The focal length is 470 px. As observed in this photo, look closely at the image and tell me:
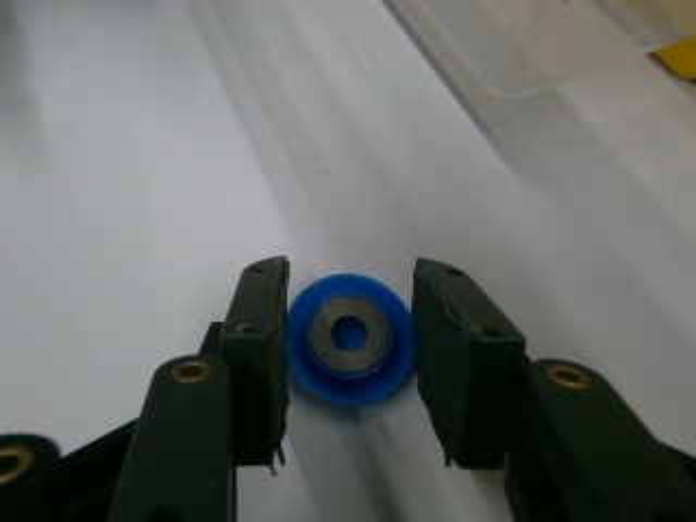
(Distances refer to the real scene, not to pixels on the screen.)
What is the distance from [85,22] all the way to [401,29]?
109mm

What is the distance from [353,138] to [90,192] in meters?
0.08

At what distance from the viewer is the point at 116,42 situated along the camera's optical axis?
153 mm

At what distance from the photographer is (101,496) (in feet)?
0.19

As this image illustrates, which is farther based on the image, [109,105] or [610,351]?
[109,105]

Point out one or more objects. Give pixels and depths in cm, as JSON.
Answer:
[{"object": "white table", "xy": [40, 218], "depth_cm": 12.1}, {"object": "metal hub", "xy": [349, 338], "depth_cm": 8.8}]

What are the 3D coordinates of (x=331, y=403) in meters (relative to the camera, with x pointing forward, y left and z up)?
(0.102, 0.004, -0.031)

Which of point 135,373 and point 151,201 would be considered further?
point 151,201

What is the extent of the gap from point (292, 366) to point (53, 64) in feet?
0.45

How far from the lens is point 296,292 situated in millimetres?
110

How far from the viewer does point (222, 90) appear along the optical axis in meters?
0.15

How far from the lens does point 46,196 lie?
0.12 metres

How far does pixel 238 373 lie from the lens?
7.0cm

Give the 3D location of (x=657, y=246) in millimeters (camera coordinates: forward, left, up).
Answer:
(130, -80, 4)

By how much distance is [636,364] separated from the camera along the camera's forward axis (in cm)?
11.5

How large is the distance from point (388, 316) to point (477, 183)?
6.2cm

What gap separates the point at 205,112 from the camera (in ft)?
0.46

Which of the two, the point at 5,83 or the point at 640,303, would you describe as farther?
the point at 5,83
